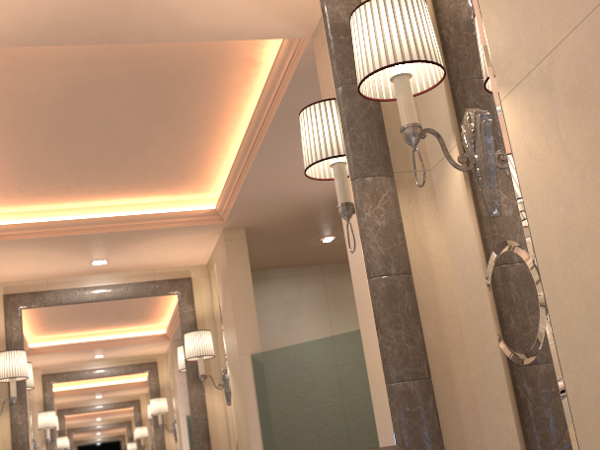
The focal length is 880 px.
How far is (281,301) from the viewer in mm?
1786

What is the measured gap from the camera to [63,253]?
1.72 metres

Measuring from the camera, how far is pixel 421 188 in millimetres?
1952

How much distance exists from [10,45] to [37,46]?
0.05 m

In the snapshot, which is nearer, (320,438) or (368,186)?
(320,438)

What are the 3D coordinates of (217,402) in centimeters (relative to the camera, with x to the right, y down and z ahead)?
(-16, 34, 170)

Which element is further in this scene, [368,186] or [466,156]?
[368,186]

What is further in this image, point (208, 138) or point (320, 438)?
point (208, 138)

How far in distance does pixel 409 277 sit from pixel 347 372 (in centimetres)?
24

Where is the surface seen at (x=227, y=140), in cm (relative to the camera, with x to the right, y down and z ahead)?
(-15, -18, 186)

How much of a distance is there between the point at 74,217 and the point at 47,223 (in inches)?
2.1

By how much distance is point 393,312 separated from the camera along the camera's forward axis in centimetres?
181

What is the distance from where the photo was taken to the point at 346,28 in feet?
6.52

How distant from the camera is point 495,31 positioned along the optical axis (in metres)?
1.63

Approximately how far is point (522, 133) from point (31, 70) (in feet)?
3.29

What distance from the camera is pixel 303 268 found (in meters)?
1.82

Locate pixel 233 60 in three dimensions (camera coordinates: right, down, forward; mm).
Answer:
(-147, -362, 1923)

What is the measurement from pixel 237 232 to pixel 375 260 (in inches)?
11.6

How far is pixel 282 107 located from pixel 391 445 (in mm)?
751

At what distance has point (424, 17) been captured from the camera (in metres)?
1.70

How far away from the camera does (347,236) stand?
1859 millimetres
